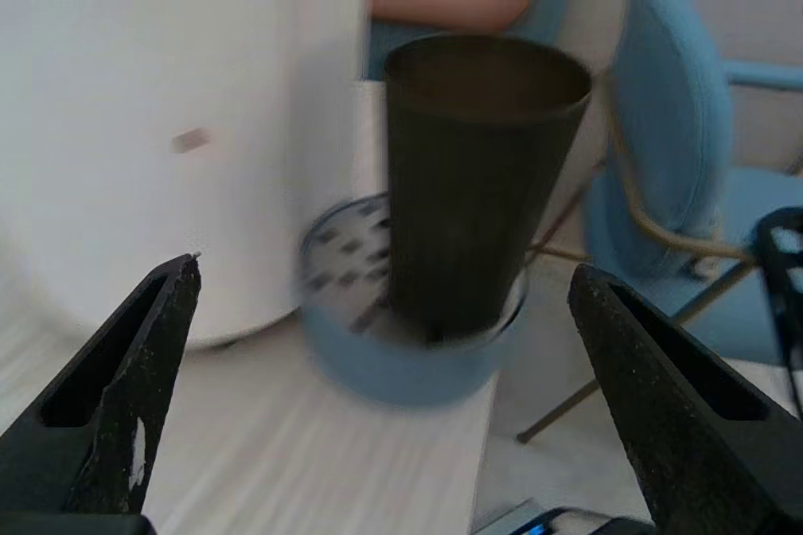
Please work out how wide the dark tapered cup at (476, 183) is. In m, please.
0.066

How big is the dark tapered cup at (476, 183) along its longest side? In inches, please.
5.2

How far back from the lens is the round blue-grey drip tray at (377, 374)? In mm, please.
273

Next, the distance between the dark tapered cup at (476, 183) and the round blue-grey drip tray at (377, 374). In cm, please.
12.0

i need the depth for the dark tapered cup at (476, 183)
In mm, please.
192

